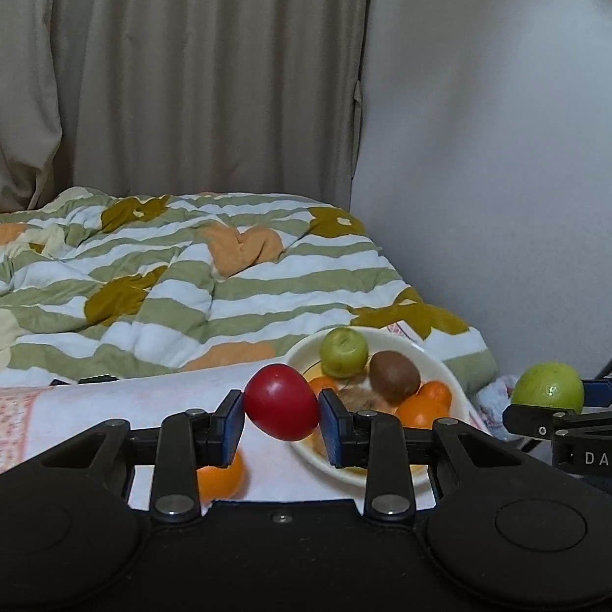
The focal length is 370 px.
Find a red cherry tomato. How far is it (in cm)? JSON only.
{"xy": [281, 404], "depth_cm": 14.0}
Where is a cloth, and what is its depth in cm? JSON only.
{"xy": [90, 285], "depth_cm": 75.5}
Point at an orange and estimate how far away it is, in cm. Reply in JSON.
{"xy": [215, 482], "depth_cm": 25.8}
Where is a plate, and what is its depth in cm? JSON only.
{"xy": [303, 355], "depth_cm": 38.9}
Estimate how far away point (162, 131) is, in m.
1.172
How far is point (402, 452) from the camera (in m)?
0.083
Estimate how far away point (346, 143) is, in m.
1.267
